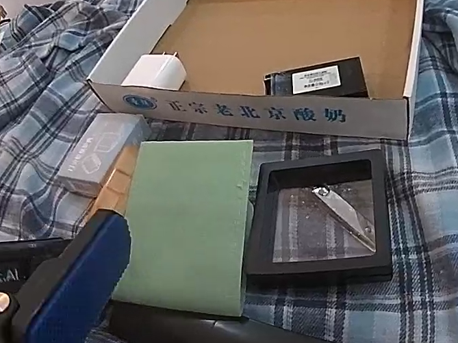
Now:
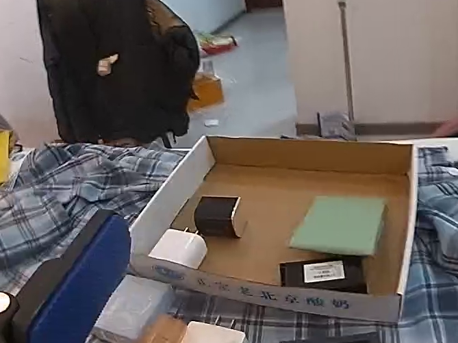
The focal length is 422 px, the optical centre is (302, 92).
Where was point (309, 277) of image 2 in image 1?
[298, 87]
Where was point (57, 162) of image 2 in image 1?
[39, 21]
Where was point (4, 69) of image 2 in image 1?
out of view
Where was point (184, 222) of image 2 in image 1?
[164, 48]
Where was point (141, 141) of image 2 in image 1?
hidden
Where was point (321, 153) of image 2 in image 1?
out of view
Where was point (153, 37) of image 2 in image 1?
out of view
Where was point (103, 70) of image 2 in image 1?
out of view
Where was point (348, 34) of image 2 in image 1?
out of view
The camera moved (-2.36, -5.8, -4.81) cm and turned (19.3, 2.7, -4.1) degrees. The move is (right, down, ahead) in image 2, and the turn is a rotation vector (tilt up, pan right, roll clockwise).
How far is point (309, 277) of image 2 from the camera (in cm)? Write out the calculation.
Match in image 1: (298, 87)
Lens distortion: too large to triangulate
Depth ~ 30.9 cm
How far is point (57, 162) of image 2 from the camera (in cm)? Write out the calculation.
Match in image 1: (39, 21)
Lens distortion: too large to triangulate
Depth ~ 51.8 cm
